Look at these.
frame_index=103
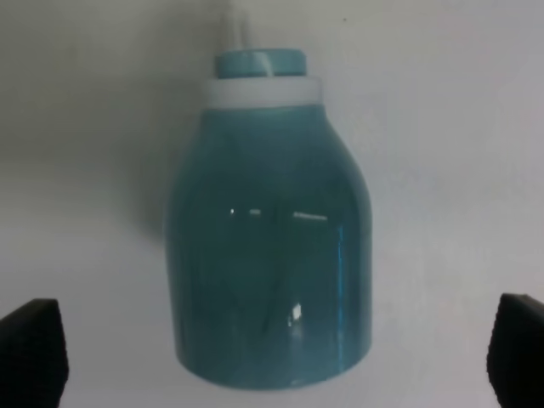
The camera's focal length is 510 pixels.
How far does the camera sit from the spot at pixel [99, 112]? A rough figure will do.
~8in
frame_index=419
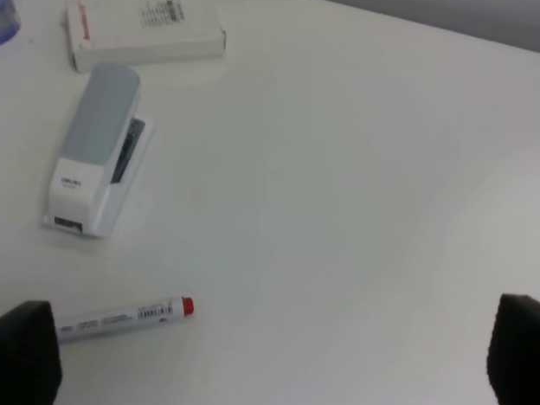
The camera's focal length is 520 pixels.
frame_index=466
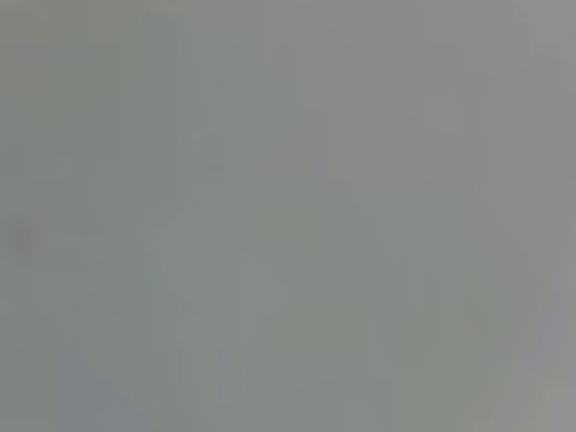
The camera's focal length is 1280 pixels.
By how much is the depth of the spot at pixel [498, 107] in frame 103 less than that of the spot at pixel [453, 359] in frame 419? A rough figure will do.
8in
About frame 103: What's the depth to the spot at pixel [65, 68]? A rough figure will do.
~8in
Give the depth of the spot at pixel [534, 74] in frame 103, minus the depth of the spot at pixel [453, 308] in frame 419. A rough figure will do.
-9in
